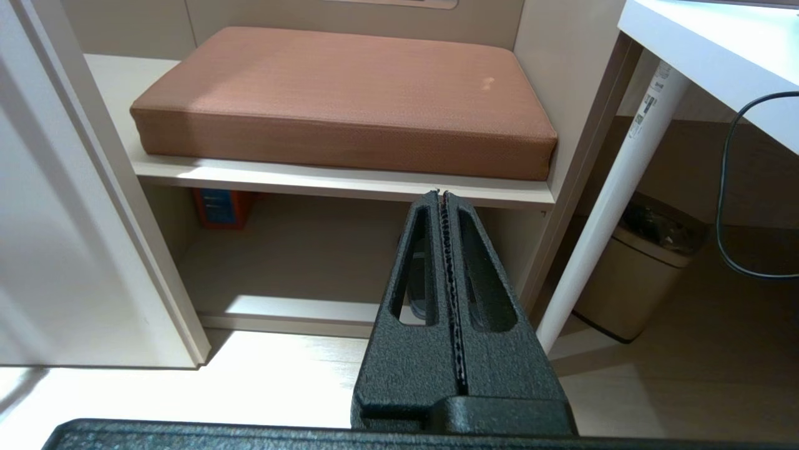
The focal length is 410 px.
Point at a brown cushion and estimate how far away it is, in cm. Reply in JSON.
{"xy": [278, 95], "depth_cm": 66.5}
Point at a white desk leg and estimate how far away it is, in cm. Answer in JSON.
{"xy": [670, 82], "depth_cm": 43.8}
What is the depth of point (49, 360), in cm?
79.9
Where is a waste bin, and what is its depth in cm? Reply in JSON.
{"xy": [656, 241], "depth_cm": 78.2}
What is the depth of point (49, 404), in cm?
76.1
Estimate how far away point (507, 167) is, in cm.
66.9
